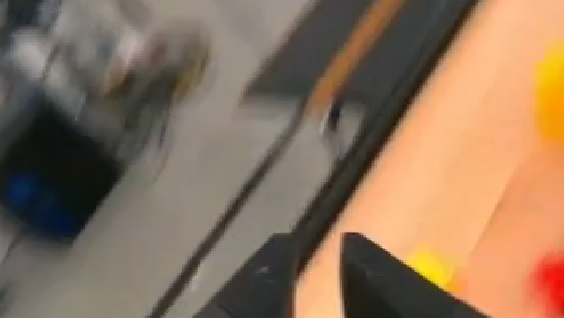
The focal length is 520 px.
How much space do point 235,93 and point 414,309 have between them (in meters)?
2.347

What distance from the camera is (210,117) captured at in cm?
235.4

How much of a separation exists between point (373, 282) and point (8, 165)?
2201 millimetres

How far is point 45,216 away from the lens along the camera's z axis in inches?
83.84

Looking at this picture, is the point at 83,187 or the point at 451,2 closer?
the point at 451,2

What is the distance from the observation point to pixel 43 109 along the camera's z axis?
2.062 meters

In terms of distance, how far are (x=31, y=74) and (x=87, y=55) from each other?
84.5 cm

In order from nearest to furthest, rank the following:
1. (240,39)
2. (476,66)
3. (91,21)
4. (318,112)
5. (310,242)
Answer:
(310,242) → (476,66) → (318,112) → (240,39) → (91,21)

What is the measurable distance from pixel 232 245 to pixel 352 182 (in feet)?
4.378

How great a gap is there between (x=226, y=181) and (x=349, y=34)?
2.648ft

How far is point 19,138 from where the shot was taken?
6.587 ft

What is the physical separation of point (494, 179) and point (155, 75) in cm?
266.9

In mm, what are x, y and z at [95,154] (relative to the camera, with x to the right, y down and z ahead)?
(-820, -20, 2247)

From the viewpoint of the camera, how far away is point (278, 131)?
2.013 meters

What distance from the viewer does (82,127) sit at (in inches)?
86.02

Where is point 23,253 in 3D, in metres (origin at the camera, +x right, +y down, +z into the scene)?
(-1.225, 0.446, 2.393)

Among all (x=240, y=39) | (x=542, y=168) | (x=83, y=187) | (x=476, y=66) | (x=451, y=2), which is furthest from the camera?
(x=240, y=39)

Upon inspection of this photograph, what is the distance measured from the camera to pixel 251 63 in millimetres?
2500

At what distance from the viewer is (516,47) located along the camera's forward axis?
448mm

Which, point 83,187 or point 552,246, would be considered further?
point 83,187

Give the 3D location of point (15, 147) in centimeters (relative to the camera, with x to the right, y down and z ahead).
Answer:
(-105.0, -4.3, 200.3)

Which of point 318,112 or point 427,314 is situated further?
point 318,112

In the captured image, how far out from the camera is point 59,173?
2.146m
